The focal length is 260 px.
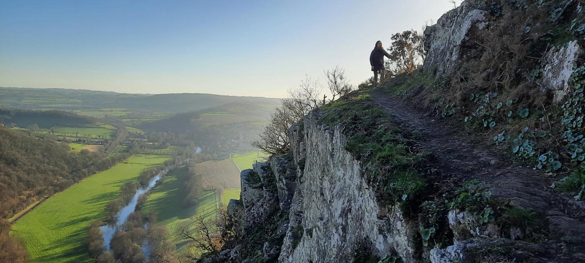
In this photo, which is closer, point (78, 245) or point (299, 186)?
point (299, 186)

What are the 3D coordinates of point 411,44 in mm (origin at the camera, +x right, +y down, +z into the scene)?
(10013, -7317, 21797)

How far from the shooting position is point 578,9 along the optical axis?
19.2ft

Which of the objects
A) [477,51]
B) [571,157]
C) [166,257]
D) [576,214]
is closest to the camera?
[576,214]

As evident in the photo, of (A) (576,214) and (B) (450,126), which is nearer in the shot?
(A) (576,214)

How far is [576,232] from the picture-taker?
2906 millimetres

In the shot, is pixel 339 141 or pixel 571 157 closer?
pixel 571 157

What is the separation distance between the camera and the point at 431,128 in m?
7.46

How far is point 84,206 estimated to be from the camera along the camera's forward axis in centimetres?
5666

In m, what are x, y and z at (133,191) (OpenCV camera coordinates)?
(-40.84, 15.47, 66.94)

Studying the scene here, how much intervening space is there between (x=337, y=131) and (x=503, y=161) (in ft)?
14.5

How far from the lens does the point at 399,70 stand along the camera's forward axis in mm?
20484

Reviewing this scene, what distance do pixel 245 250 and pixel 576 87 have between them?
1390 centimetres

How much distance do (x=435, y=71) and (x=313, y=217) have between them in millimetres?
8169

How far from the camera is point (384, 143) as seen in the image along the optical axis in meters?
6.66

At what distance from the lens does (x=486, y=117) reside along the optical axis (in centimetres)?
635

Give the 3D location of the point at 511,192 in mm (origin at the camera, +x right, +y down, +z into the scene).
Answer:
(3138, 870, 3729)

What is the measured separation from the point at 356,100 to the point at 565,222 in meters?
9.80

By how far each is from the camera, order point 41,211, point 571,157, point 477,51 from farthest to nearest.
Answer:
point 41,211
point 477,51
point 571,157

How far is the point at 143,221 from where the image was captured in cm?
5169

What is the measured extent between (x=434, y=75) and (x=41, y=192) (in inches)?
3251

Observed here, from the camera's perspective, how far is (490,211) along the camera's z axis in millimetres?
3375

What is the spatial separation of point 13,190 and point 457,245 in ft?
273
